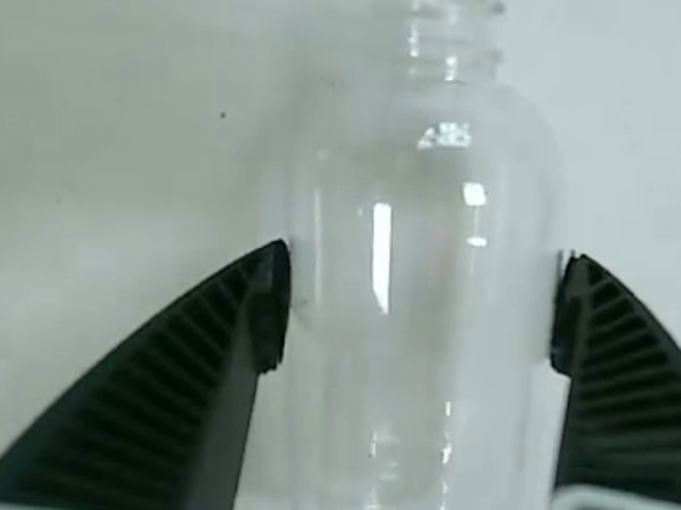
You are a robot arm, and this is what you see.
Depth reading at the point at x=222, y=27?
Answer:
The depth is 5.0 inches.
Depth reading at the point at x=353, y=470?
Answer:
The depth is 6.3 inches.
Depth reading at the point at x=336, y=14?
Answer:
The depth is 5.1 inches.
